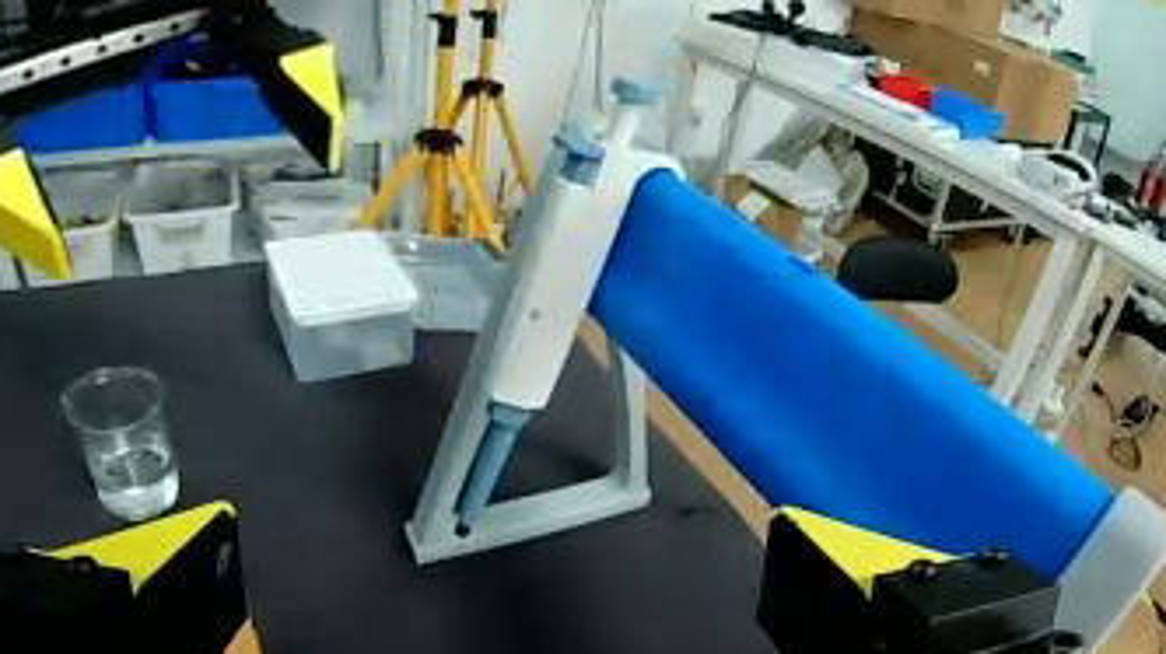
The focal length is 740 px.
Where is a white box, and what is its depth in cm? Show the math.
Location: (341, 299)
Endpoints: (273, 315), (415, 294)
Apparent size = √((415 - 273)² + (315 - 294)²) = 144 px
Real size ≈ 11.4 cm
Distance = focal length × real size / apparent size = 740 × 11.4 / 144 = 58.6 cm
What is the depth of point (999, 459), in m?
0.152
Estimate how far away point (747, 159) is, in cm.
313.2
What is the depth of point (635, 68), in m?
2.778
